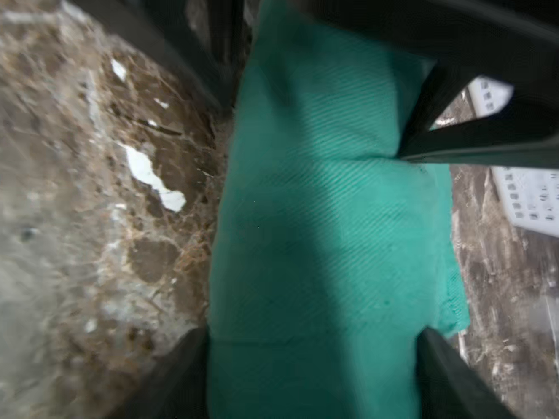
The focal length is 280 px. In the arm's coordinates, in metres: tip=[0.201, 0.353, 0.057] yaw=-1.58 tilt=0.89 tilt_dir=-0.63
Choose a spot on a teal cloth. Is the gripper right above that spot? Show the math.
Teal cloth: at (336, 276)
Going straight down, the gripper lands at: (310, 336)
Gap right in the picture ≈ -0.008 m (measured in the arm's xy plane; from this camera angle, the point appears right of the landing spot)
Gap up in the picture ≈ 0.020 m
Picture right, in the arm's axes = (cos(yaw), sin(yaw)) = (cos(-1.58), sin(-1.58)) = (-0.009, -1.000)
Picture up, in the arm's axes = (-sin(yaw), cos(yaw)) = (1.000, -0.009)
Move = gap right · picture right + gap up · picture up = -0.008 · (-0.009, -1.000) + 0.020 · (1.000, -0.009) = (0.020, 0.008) m
Goal = tip + move = (0.201, 0.353) + (0.020, 0.008) = (0.221, 0.361) m
Length of the move = √(0.020² + 0.008²) = 0.022 m
Lined up (within 0.02 m)? 0.022 ≥ 0.02, so no
